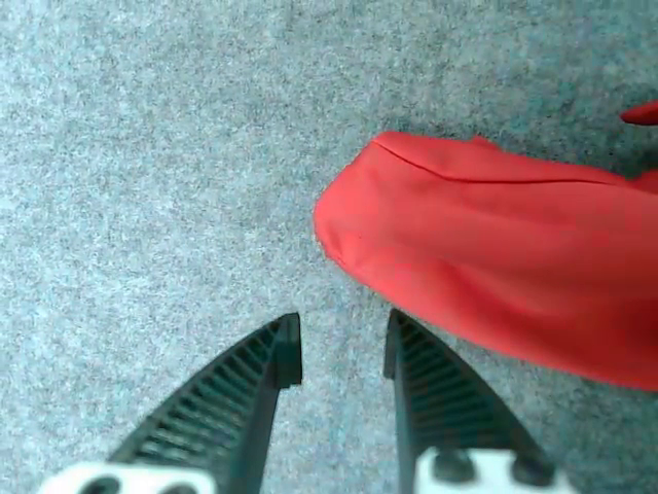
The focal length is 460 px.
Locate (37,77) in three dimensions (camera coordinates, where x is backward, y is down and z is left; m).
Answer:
(-0.256, -0.094, 0.159)

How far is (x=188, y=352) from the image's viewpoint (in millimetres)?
254

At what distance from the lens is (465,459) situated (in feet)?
0.251

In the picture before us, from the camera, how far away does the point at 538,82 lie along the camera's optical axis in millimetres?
214

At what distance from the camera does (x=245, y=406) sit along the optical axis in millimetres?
94

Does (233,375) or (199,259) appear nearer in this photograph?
(233,375)

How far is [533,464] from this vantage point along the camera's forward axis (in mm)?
74

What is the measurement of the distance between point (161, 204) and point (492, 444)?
21.3cm

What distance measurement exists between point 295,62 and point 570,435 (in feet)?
0.740

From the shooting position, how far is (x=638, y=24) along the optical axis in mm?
206

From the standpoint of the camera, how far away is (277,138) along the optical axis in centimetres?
23.6

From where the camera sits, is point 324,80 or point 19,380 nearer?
point 324,80

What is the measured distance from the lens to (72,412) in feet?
0.877

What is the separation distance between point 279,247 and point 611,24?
0.185 m

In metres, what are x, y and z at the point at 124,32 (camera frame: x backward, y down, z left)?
(-0.245, -0.113, 0.106)

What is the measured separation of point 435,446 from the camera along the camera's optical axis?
0.082 m

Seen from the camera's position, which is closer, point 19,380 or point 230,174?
point 230,174

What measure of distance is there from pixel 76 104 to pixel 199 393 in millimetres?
219

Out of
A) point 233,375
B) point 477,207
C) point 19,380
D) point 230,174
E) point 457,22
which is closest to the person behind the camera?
point 233,375

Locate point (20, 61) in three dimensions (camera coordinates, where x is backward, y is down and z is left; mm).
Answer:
(-257, -103, 170)

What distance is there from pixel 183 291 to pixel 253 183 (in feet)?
0.230

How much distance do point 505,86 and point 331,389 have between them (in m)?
0.171

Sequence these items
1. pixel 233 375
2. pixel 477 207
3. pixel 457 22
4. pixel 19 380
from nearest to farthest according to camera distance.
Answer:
pixel 233 375, pixel 477 207, pixel 457 22, pixel 19 380
